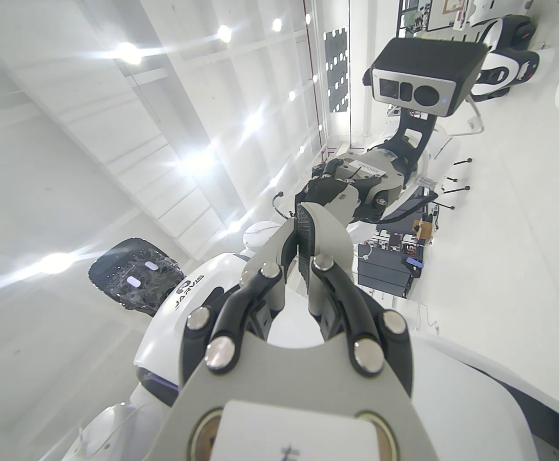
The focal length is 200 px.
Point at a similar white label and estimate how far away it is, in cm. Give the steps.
Position in the image: (253, 431)
Opposite edges: (218, 430), (375, 430)
Span in the image = 375 − 218 = 157 px
Actual span ≈ 3.6 cm
Distance = focal length × actual span / span in the image = 200 × 3.6 / 157 = 4.6 cm
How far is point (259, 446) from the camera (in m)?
0.044
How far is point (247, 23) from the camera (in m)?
4.492
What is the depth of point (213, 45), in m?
4.085
